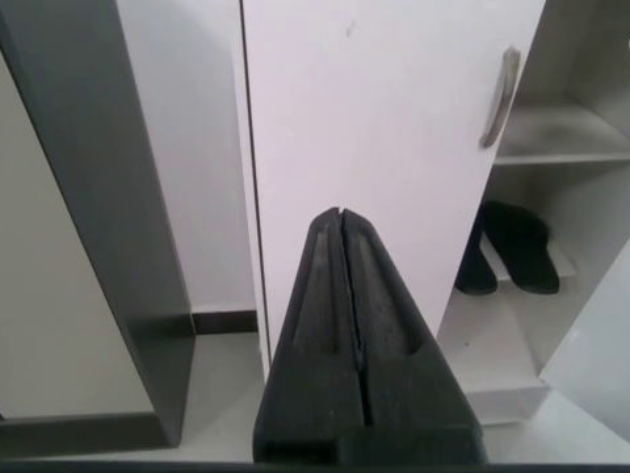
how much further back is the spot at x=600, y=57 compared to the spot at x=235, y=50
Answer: The gap is 28.0 centimeters.
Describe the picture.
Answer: A black gripper points toward a white cabinet with a handled door, beside open shelving that holds a pair of black slippers.
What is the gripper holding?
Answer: Nothing
